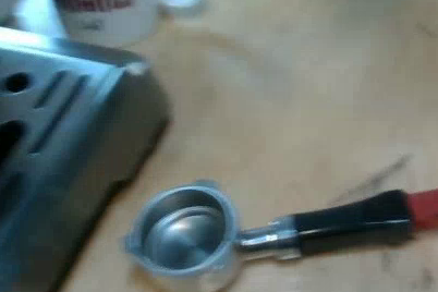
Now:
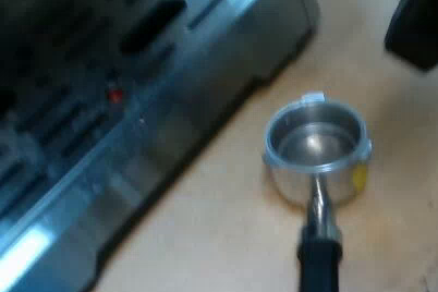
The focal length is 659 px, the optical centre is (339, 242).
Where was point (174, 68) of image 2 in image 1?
[26, 196]
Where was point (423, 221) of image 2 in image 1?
[317, 289]
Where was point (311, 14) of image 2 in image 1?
[161, 105]
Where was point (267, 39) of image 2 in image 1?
[120, 142]
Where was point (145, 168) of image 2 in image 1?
out of view
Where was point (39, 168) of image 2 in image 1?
out of view
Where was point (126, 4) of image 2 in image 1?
out of view
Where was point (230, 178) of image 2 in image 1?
[112, 290]
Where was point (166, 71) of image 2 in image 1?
[18, 201]
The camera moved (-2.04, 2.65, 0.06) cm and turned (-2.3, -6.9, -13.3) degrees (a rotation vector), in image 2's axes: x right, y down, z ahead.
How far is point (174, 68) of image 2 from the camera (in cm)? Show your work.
Match in image 1: (26, 196)
Lens distortion: small
With the camera's turn undone = (26, 196) rotated by (2.3, 6.9, 13.3) degrees = (137, 113)
Shift in y = 113 − 68 = 45 px
Pixels from centre = 113 − 242 = -129 px
Depth = (focal length × move down − pixels from centre × move ahead) / shift = (659 × 2.65 − (-129) × 0.06) / 45 = (1746.35 − (-7.74)) / 45 = 1754.09 / 45 = 39.0 cm
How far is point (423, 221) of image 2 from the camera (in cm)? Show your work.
Match in image 1: (317, 289)
Lens distortion: small
With the camera's turn undone = (317, 289) rotated by (2.3, 6.9, 13.3) degrees = (389, 266)
Shift in y = 266 − 221 = 45 px
Pixels from centre = 266 − 242 = 24 px
Depth = (focal length × move down − pixels from centre × move ahead) / shift = (659 × 2.65 − 24 × 0.06) / 45 = (1746.35 − 1.44) / 45 = 1744.91 / 45 = 38.8 cm
